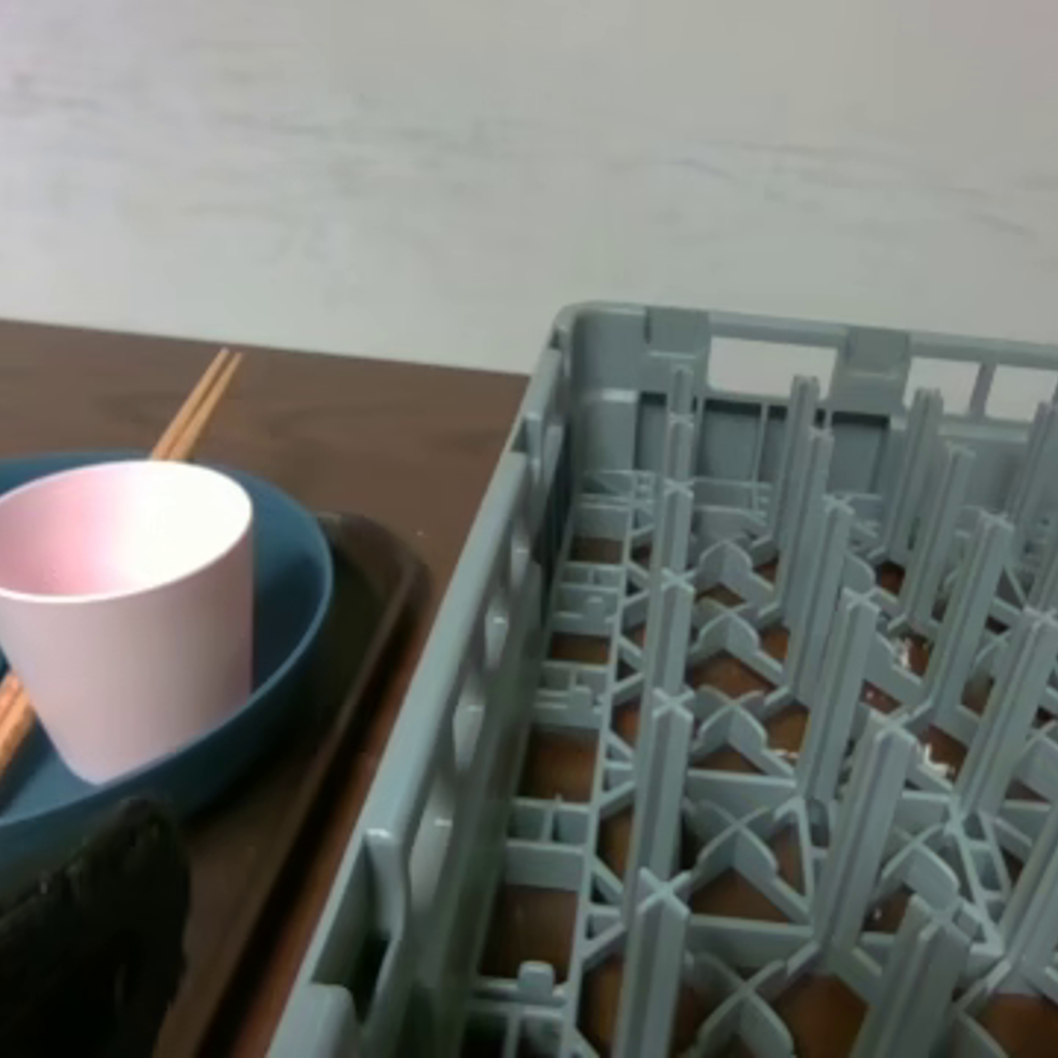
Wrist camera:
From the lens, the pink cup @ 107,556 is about 31 cm away.
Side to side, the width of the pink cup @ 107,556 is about 7 cm.
